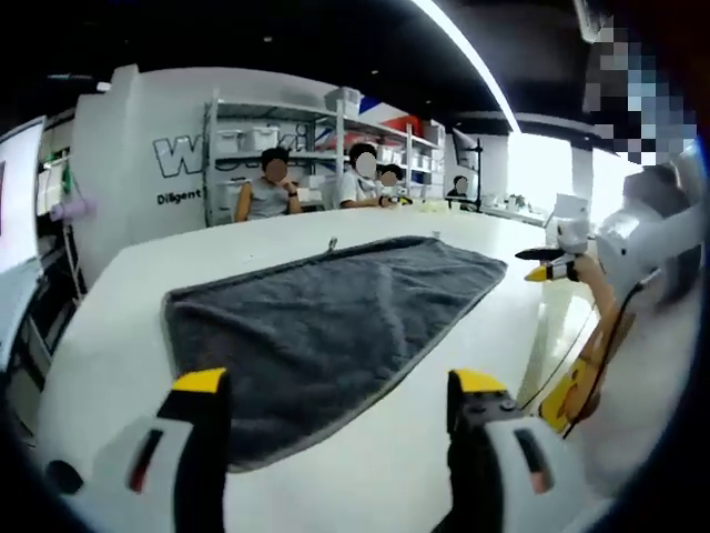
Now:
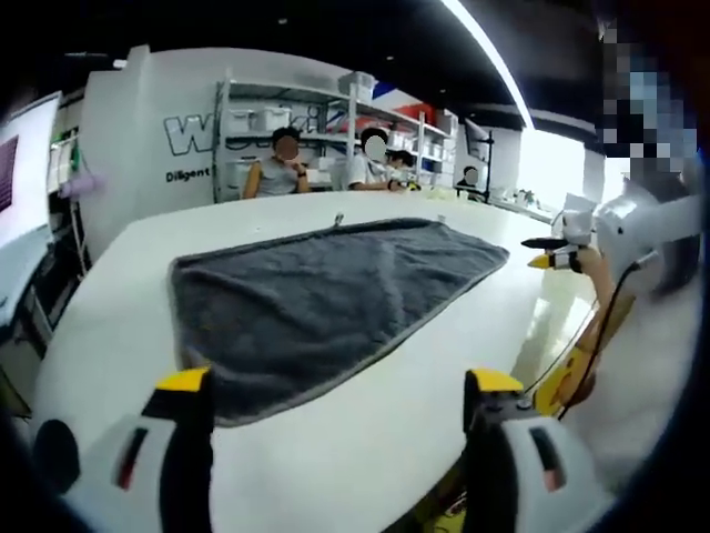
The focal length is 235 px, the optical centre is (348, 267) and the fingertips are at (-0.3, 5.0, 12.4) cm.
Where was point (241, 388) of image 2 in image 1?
[244, 434]
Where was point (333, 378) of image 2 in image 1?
[337, 419]
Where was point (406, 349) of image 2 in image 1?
[411, 382]
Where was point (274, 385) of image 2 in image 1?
[277, 430]
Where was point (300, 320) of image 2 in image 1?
[299, 358]
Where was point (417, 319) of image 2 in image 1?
[420, 349]
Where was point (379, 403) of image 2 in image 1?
[388, 441]
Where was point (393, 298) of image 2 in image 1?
[394, 328]
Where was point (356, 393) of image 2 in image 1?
[362, 432]
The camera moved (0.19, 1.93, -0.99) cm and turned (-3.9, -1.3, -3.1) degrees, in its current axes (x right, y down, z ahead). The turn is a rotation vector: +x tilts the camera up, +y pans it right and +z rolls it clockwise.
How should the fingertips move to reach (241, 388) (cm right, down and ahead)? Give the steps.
Match in image 1: (244, 434)
Lens distortion: too large to triangulate
Depth ≈ 15.6 cm
Right of the camera ≈ -8.6 cm
Down from the camera ≈ 9.8 cm
Offset = (right, down, depth) - fingertips = (-8.6, 9.8, 15.6) - (-0.3, 5.0, 12.4) = (-8.3, 4.8, 3.2) cm
Would closing now pinch that exact spot? no
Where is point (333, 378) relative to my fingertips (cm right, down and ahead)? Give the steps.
Match in image 1: (337, 419)
Lens distortion: too large to triangulate
Depth ≈ 17.9 cm
Right of the camera ≈ -1.2 cm
Down from the camera ≈ 9.2 cm
Offset = (right, down, depth) - fingertips = (-1.2, 9.2, 17.9) - (-0.3, 5.0, 12.4) = (-0.9, 4.2, 5.5) cm
Would closing now pinch that exact spot? no
